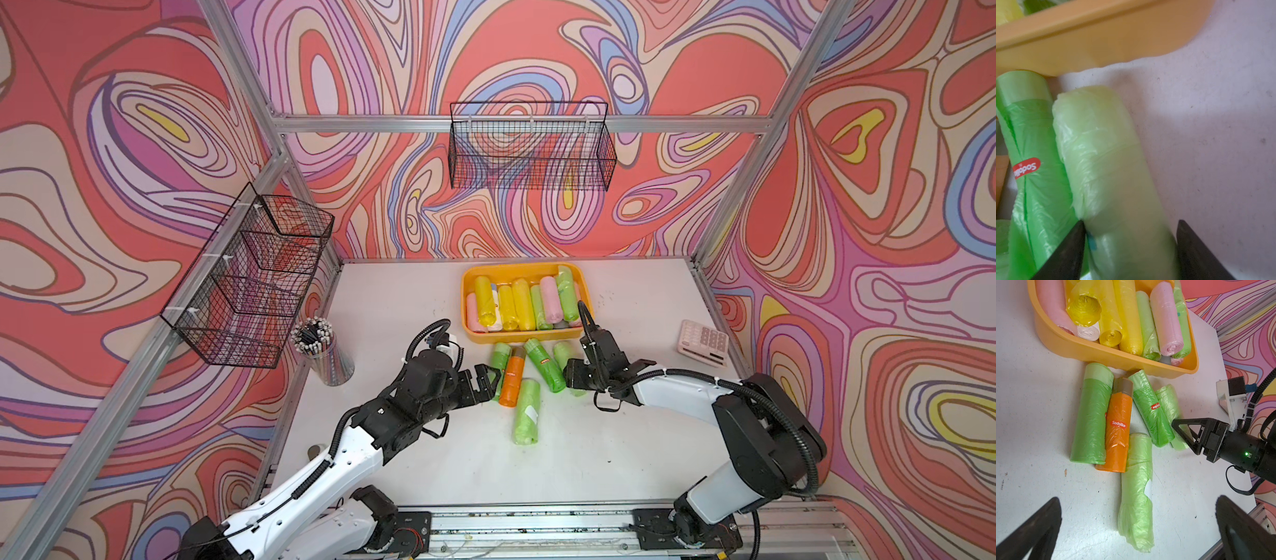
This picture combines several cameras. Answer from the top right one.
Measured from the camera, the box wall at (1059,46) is 0.09 metres away.
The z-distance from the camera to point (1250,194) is 0.11 metres.
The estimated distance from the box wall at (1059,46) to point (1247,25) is 0.13 metres.
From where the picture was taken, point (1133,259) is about 0.08 metres away.
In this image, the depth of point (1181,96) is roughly 0.13 metres.
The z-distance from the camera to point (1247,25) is 0.12 metres.
